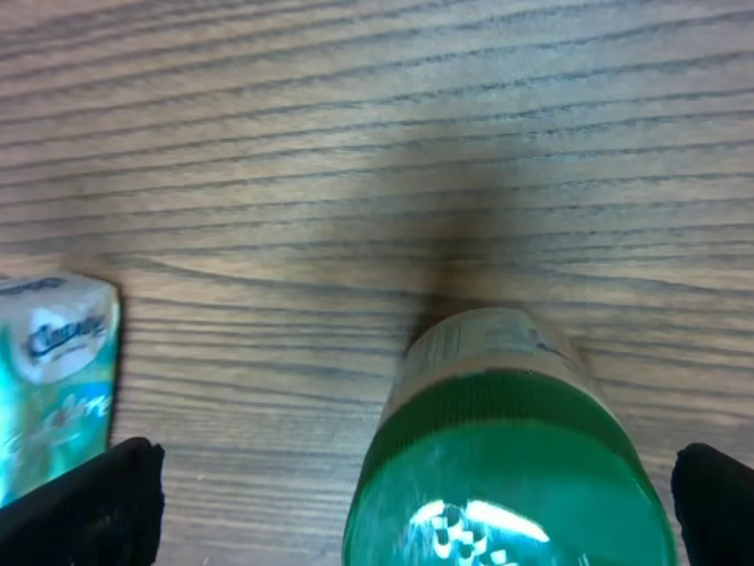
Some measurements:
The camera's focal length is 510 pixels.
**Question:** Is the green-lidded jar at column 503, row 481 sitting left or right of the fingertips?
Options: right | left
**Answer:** right

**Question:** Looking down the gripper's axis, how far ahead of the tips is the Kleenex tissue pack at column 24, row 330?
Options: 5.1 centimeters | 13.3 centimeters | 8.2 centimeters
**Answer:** 5.1 centimeters

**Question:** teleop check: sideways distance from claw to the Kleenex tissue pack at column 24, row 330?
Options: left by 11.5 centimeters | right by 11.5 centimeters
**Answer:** left by 11.5 centimeters

